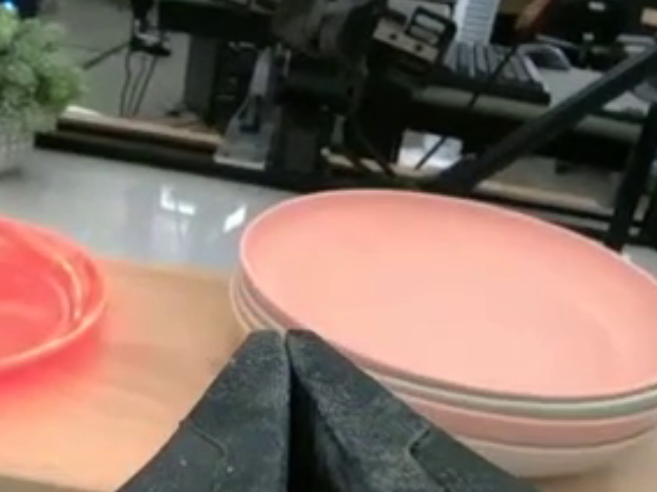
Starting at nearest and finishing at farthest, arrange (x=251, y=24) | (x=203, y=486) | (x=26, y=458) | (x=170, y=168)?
1. (x=203, y=486)
2. (x=26, y=458)
3. (x=170, y=168)
4. (x=251, y=24)

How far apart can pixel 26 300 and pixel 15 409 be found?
0.086m

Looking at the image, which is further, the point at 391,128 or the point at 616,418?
the point at 391,128

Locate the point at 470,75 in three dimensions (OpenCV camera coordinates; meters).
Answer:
(0.188, -0.233, 1.066)

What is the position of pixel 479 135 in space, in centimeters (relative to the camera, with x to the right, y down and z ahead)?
(20.2, -15.1, 107.5)

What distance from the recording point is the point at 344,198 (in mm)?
423

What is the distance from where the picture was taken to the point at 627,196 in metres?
0.431

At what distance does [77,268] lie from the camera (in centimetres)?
37.1

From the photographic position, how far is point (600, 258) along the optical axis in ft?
1.294

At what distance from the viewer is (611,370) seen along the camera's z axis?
0.331 m

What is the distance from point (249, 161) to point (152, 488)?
0.696 meters

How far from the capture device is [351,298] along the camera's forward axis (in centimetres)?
37.6

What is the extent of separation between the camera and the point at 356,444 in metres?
0.072

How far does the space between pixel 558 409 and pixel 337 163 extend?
0.545 meters

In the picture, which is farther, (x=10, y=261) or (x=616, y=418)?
(x=10, y=261)

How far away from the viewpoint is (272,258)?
0.377 m

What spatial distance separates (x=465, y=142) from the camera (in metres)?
1.079

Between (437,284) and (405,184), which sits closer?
(437,284)

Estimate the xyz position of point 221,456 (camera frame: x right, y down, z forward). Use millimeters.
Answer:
(-10, 19, 68)

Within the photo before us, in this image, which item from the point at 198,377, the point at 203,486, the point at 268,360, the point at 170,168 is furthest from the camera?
the point at 170,168

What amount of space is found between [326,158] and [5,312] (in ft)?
1.504

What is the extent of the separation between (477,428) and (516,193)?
24.18 inches
